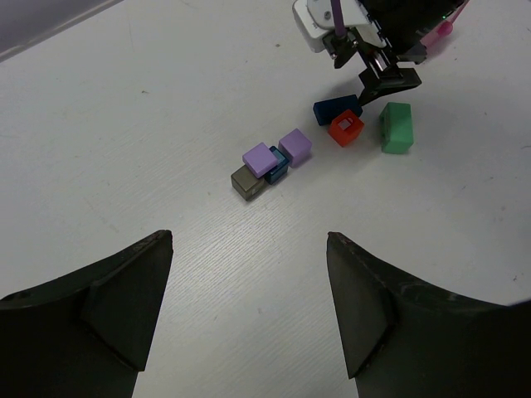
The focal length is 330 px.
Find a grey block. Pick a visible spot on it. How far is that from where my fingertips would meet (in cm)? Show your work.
Where the fingertips would meet: at (247, 238), depth: about 14.9 cm
Grey block: at (248, 182), depth: about 37.9 cm
Ahead = object depth - fingertip depth = 37.9 - 14.9 = 23.0 cm
Right of the fingertips: about -0.7 cm
Down from the fingertips: about -4.0 cm
Distance = sqrt(ahead^2 + right^2 + down^2) = sqrt(23.0^2 + (-0.7)^2 + (-4.0)^2) = 23.4 cm
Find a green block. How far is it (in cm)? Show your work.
Position in the image: (397, 127)
Edges: (395, 102), (398, 154)
Size in pixels = sqrt((398 - 395)^2 + (154 - 102)^2) = 52 px
True size: about 6.8 cm
Depth = focal length * true size / size in pixels = 330 * 6.8 / 52 = 43.2 cm
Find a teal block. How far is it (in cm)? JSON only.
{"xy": [278, 170], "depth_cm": 38.8}
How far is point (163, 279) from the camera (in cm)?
13.8
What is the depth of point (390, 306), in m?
0.077
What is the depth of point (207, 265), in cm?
37.5
